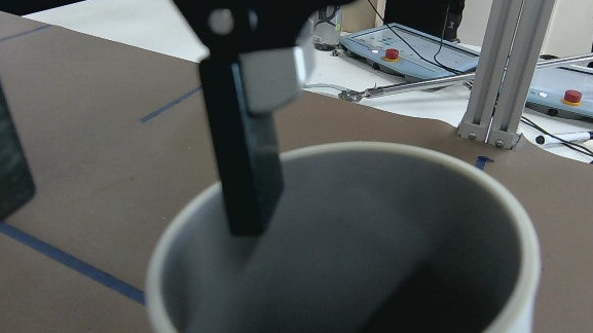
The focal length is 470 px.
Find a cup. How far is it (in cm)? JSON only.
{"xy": [396, 252], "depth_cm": 14.8}
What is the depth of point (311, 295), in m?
0.154
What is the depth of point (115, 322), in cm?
34.4
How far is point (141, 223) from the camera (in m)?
0.438
